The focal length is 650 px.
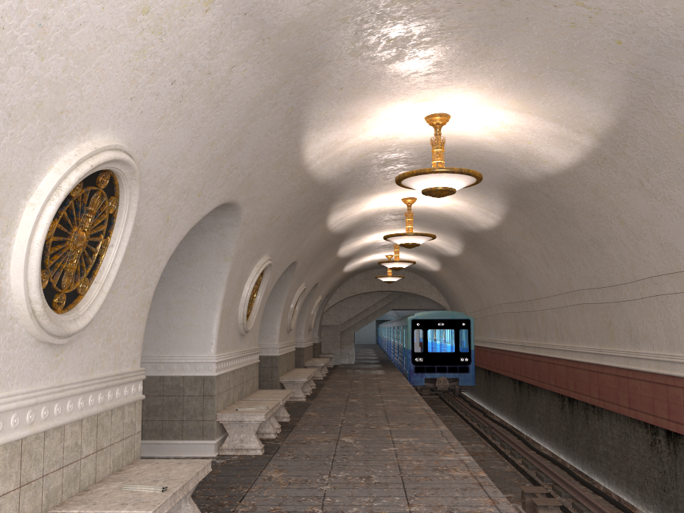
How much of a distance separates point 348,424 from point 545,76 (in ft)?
21.3

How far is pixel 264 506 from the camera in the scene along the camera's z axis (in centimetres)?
571

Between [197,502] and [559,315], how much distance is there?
8.42 m

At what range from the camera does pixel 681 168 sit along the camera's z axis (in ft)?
20.4

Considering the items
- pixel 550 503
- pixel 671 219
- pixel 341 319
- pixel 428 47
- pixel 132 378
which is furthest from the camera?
pixel 341 319

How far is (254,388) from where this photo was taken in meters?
10.9

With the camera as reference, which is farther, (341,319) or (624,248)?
(341,319)

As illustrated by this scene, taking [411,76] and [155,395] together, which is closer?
[411,76]

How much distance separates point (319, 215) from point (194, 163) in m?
5.88

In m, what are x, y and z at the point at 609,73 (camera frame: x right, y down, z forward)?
(2.31, -1.59, 5.66)

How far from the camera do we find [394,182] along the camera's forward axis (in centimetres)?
1089

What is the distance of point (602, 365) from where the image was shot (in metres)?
10.2

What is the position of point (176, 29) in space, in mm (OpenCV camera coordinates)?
(-912, -1252, 3621)

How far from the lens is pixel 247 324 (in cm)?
974

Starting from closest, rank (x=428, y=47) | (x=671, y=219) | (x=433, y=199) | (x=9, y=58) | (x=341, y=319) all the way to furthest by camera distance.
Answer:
(x=9, y=58), (x=428, y=47), (x=671, y=219), (x=433, y=199), (x=341, y=319)

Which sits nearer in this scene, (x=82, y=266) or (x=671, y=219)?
(x=82, y=266)

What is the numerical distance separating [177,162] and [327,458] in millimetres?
4395

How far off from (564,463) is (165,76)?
11.1 m

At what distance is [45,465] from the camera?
3755mm

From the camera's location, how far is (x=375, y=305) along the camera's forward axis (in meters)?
28.2

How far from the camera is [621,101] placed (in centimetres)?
599

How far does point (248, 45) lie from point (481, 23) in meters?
2.05

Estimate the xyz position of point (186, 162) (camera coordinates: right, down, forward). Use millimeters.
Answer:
(-1180, -715, 4980)
